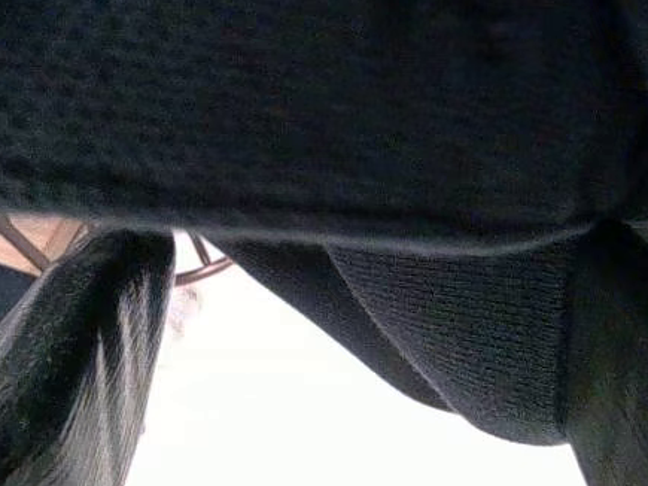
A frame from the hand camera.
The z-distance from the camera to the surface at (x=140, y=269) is 7.9cm.
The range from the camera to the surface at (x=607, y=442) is 8.1cm.
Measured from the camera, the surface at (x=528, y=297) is 9.1cm away.
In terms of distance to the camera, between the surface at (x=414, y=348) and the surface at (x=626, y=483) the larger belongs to the surface at (x=414, y=348).
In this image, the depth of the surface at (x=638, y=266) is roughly 7.5cm.
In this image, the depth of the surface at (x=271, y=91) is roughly 5.6cm.
